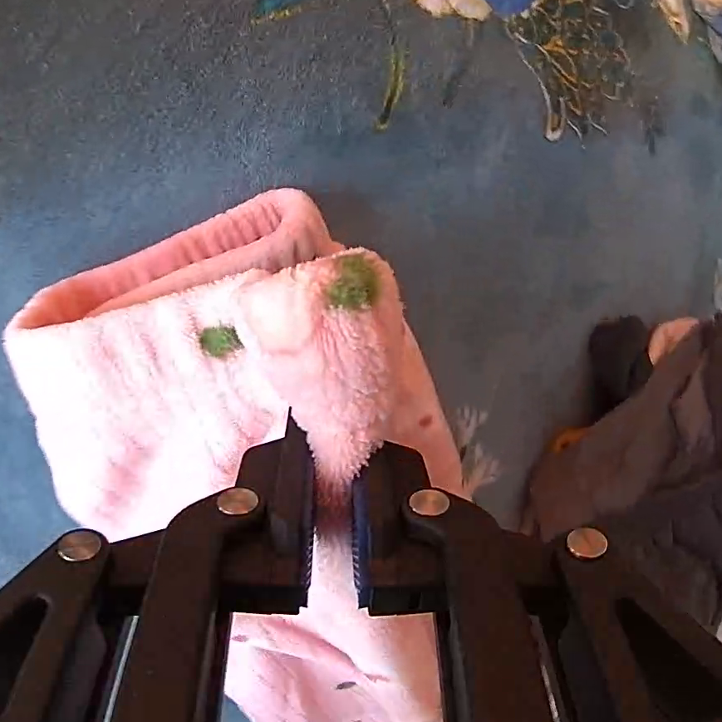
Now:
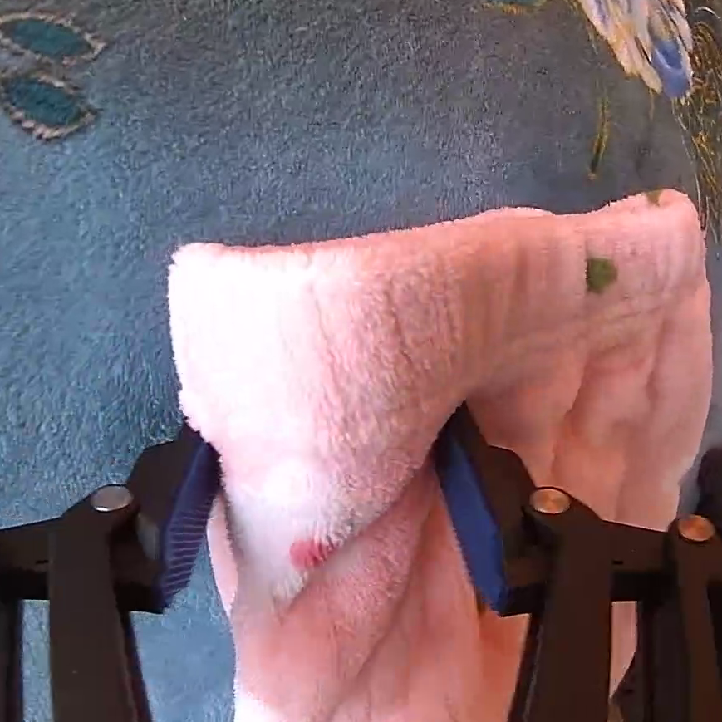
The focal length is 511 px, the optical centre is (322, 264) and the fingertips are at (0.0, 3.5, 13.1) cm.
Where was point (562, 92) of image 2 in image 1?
[342, 67]
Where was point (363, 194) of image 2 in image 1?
[166, 207]
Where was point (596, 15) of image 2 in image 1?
out of view
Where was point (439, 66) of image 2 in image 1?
[209, 97]
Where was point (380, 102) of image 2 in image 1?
[164, 145]
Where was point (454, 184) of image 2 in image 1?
[235, 177]
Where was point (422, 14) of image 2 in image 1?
[192, 62]
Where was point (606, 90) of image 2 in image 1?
[402, 44]
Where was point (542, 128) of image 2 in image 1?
[319, 106]
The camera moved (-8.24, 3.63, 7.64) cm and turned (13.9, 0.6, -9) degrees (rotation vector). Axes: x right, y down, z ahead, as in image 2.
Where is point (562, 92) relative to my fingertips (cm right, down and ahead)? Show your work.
In image 1: (342, 67)
Lens distortion: too large to triangulate
Depth ~ 19.0 cm
Right of the camera ~ 10.1 cm
Down from the camera ~ -7.3 cm
From the fingertips = (right, down, depth) - fingertips = (10.1, -7.3, 19.0) - (0.0, 3.5, 13.1) = (10.1, -10.8, 5.9) cm
Between the fingers? no
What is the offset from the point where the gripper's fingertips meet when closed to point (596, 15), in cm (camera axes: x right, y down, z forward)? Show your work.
In image 1: out of view, so can't triangulate
Depth ~ 21.4 cm
Right of the camera ~ 14.2 cm
Down from the camera ~ -12.9 cm
From the fingertips = (right, down, depth) - fingertips = (14.2, -12.9, 21.4) - (0.0, 3.5, 13.1) = (14.2, -16.4, 8.3) cm
Between the fingers? no
